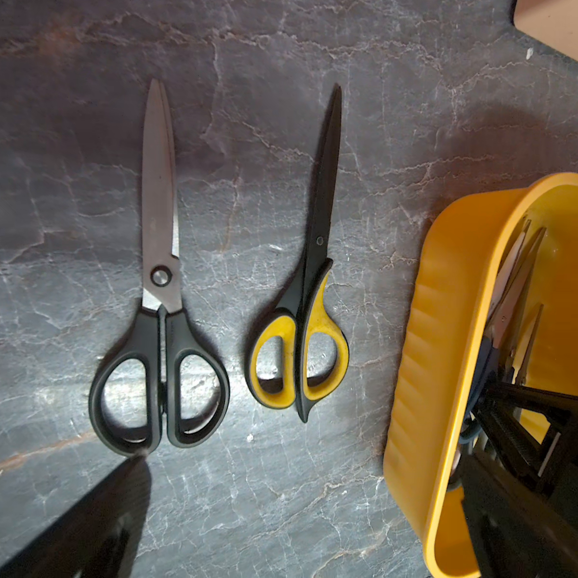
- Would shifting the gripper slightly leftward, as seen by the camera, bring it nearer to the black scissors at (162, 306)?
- yes
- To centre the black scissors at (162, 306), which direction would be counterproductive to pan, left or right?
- right
